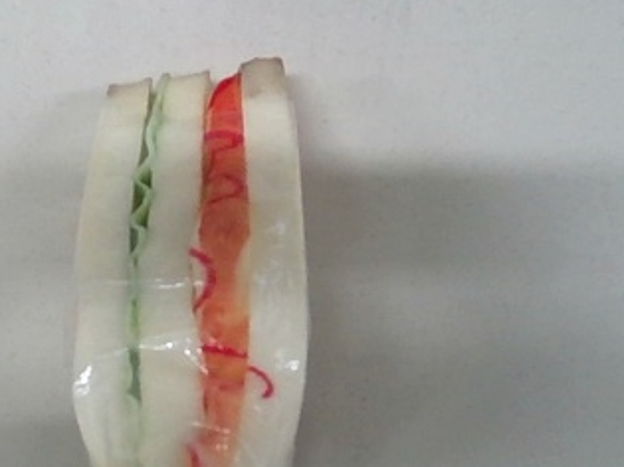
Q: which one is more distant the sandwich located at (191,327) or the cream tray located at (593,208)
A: The cream tray is deeper.
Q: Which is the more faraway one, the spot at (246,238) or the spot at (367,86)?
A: The spot at (367,86) is more distant.
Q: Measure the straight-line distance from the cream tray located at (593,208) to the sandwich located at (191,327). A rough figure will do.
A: Estimated: 14 centimetres.
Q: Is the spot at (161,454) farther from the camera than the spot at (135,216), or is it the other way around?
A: The spot at (135,216).
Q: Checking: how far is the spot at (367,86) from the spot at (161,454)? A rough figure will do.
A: Somewhere around 12 centimetres.
